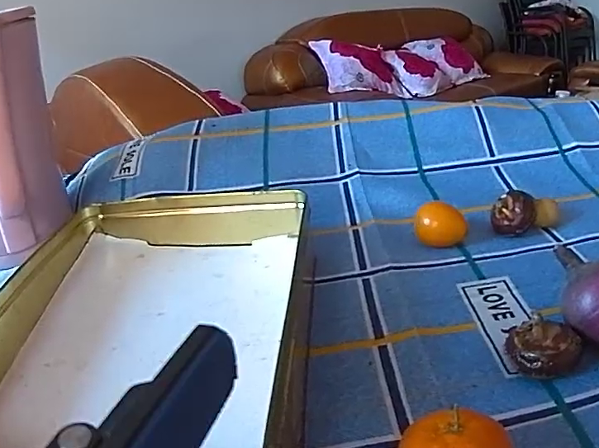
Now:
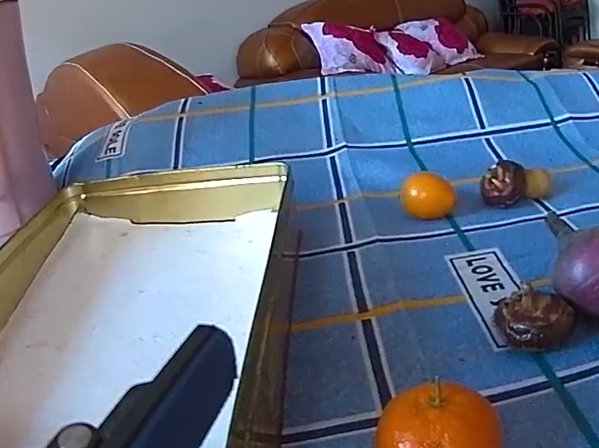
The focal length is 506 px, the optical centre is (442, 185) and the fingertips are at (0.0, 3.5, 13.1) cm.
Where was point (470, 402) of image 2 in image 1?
[484, 426]
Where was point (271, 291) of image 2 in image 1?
[293, 318]
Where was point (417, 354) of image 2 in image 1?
[431, 380]
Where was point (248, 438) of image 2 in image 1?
out of view
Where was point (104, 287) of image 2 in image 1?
[121, 308]
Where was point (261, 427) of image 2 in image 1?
out of view
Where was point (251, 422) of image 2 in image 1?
[280, 446]
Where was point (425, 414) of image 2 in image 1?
[443, 439]
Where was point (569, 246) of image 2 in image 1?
[578, 278]
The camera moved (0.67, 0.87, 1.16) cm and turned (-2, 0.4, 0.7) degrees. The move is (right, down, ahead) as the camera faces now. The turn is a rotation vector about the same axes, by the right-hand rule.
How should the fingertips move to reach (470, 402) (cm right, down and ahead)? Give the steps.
Same point in image 1: (484, 426)
Lens distortion: too large to triangulate
Depth by eye ≈ 17.1 cm
Right of the camera ≈ 1.0 cm
Down from the camera ≈ 7.8 cm
From the fingertips = (right, down, depth) − fingertips = (1.0, 7.8, 17.1) − (0.0, 3.5, 13.1) = (1.0, 4.3, 4.0) cm
If I closed now, would that point be between the fingertips? no
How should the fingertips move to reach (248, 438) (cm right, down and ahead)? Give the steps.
Same point in image 1: out of view, so can't triangulate
Depth by eye ≈ 14.7 cm
Right of the camera ≈ -6.6 cm
Down from the camera ≈ 8.6 cm
From the fingertips = (right, down, depth) − fingertips = (-6.6, 8.6, 14.7) − (0.0, 3.5, 13.1) = (-6.6, 5.1, 1.6) cm
If I closed now, would that point be between the fingertips? no
